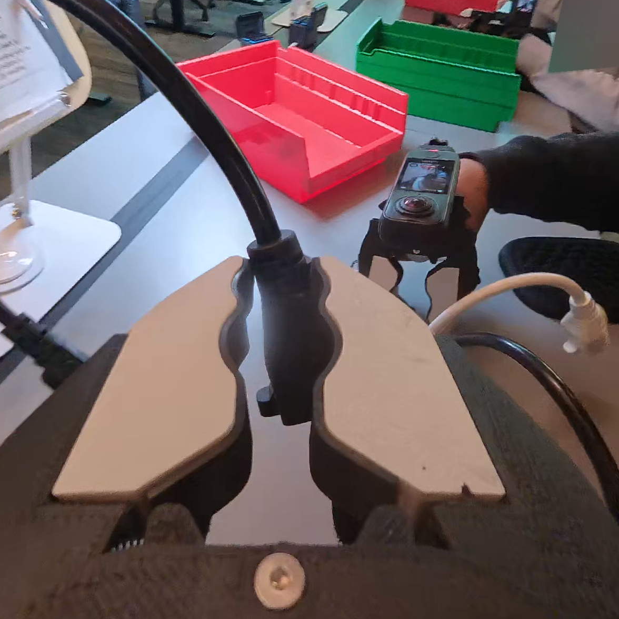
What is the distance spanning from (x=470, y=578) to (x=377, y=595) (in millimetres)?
12

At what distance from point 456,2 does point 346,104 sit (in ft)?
3.09

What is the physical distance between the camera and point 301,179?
1.787ft

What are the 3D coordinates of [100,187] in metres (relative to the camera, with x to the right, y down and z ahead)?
(-0.292, -0.170, 0.560)

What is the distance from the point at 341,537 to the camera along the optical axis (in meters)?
0.32

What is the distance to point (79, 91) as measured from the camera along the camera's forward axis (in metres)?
0.41

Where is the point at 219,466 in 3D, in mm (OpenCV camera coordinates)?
(-15, 26, 70)

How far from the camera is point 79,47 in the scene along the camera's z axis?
1.355 ft

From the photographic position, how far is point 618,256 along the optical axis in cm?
54.1

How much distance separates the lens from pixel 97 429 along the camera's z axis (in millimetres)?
71

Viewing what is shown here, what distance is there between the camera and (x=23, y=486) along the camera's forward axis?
0.06 meters

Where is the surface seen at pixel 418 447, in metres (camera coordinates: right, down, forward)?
(0.018, 0.022, 0.072)

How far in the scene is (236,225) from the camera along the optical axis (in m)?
0.54

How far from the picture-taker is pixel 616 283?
0.51 metres

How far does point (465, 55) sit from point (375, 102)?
40.3 cm
